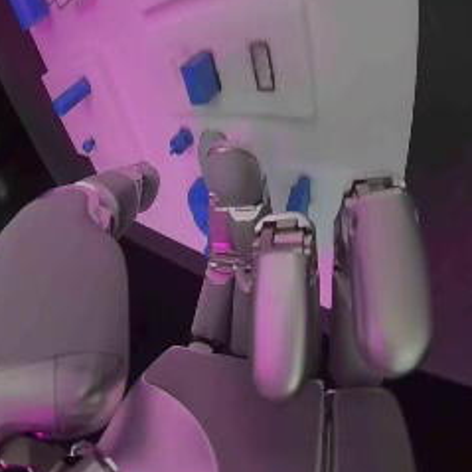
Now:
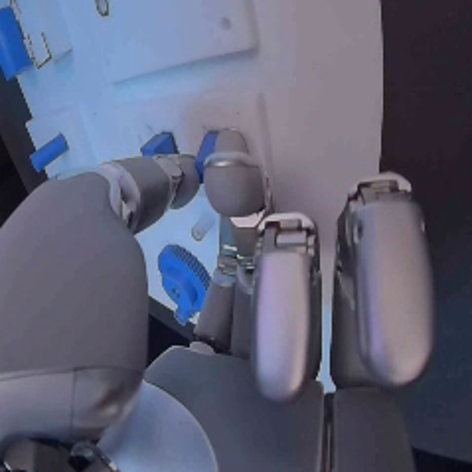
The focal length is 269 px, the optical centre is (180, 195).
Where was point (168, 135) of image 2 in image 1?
[207, 53]
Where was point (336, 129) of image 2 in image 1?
[377, 35]
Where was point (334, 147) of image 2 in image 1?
[375, 53]
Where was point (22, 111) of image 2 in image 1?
[37, 66]
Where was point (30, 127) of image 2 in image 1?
[46, 79]
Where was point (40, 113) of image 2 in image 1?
[58, 62]
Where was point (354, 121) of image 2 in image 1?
[394, 27]
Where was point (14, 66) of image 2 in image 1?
[31, 14]
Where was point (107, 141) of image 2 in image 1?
[134, 76]
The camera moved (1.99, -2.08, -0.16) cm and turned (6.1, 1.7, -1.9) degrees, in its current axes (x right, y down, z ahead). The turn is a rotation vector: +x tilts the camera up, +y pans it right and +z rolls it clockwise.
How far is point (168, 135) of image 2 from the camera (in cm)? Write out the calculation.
Match in image 1: (207, 53)
Lens distortion: too large to triangulate
Depth by eye ≈ 15.6 cm
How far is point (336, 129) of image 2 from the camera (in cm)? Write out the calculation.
Match in image 1: (377, 35)
Lens distortion: too large to triangulate
Depth by eye ≈ 10.0 cm
